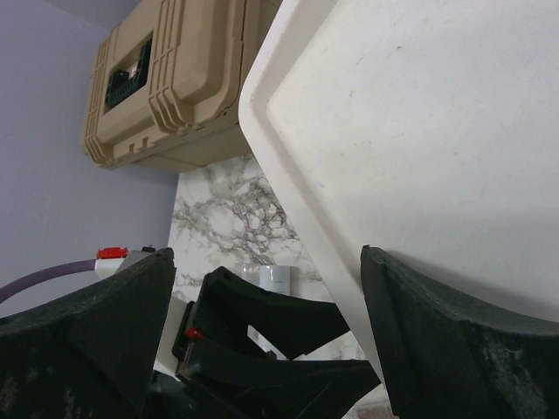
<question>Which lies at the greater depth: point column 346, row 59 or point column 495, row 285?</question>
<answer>point column 346, row 59</answer>
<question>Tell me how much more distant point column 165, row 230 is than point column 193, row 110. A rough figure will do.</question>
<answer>roughly 45 centimetres</answer>
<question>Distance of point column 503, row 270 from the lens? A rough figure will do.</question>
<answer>roughly 11 centimetres</answer>
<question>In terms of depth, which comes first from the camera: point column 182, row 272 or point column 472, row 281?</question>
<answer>point column 472, row 281</answer>
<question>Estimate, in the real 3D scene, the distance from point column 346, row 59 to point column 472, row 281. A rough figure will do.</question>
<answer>roughly 12 centimetres</answer>
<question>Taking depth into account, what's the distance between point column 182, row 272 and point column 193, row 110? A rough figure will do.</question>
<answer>roughly 43 centimetres</answer>
